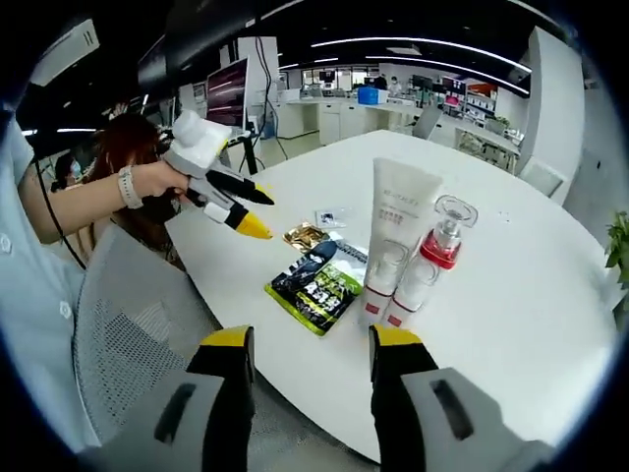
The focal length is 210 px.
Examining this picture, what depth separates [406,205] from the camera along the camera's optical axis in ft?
0.51

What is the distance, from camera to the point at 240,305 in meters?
0.27

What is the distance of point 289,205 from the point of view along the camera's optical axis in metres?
0.46

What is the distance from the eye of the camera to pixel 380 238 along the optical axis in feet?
0.61

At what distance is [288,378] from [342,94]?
5242 mm

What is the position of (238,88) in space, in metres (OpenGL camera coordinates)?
(-0.218, 0.425, -0.464)

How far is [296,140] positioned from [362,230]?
345.5 centimetres

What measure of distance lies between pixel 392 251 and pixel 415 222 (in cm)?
3.1

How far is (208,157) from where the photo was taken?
216 millimetres

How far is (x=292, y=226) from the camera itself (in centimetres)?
39.7

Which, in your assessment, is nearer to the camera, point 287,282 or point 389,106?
point 287,282

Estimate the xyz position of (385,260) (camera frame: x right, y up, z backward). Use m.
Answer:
(0.061, -0.021, -0.165)

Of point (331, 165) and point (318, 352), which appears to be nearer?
point (318, 352)

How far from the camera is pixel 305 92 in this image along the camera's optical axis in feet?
12.03

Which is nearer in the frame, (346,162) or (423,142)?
(346,162)

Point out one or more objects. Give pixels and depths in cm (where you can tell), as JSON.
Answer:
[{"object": "tall white tube", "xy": [397, 236], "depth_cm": 17.3}, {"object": "red collar", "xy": [435, 254], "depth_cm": 15.2}, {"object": "grey mesh chair", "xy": [128, 334]}]

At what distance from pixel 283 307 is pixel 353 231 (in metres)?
0.19

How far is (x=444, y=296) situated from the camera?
25.0cm
